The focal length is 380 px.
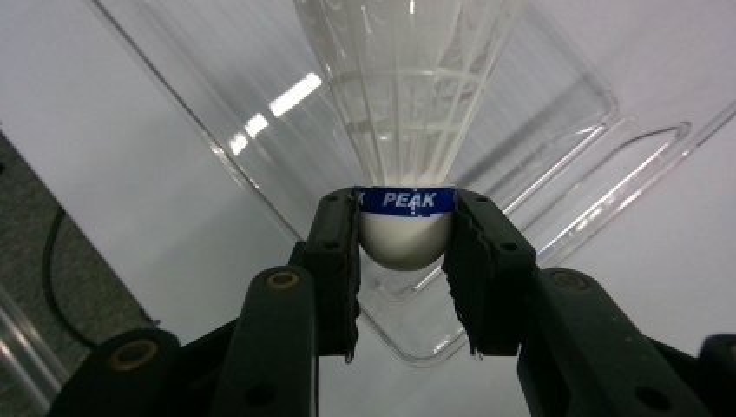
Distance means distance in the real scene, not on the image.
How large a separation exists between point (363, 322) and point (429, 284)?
37mm

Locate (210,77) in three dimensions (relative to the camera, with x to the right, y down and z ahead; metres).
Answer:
(-0.077, -0.064, 0.184)

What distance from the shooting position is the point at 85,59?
183 millimetres

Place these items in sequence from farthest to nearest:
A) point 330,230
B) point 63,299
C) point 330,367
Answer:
point 63,299
point 330,367
point 330,230

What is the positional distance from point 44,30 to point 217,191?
116mm

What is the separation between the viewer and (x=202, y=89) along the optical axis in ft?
0.602

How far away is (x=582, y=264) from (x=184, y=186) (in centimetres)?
19.9

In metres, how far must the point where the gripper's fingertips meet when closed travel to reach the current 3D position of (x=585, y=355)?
0.066

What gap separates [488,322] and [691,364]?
0.105ft

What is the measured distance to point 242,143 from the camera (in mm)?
184

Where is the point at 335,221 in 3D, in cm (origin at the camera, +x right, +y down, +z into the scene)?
(-0.7, 0.3, 8.8)

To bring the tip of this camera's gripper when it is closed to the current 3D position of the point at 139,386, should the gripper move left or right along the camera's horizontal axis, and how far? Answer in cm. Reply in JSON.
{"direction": "left", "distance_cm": 4.1}

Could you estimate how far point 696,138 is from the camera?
18.9 cm

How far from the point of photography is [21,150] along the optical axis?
0.598ft

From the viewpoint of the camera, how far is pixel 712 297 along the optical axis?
0.188 meters

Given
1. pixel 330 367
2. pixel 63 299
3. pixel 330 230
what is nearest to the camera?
pixel 330 230

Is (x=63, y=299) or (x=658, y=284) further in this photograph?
(x=63, y=299)

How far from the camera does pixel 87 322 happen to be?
0.796 meters

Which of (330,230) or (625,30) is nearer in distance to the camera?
(330,230)

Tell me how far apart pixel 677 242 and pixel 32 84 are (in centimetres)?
32.9

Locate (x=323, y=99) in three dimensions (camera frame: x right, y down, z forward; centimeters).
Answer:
(-2.2, -5.3, 18.5)

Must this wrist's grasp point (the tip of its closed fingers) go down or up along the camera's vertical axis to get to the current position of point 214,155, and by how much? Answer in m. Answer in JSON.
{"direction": "up", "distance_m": 0.034}

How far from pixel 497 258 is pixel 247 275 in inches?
5.52

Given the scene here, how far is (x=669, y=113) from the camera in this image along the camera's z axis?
18.8cm

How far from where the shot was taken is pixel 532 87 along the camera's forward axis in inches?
7.33

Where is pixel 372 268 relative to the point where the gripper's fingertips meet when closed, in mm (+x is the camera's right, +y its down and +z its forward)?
(-8, 21, 70)

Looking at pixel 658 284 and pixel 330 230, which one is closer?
pixel 330 230
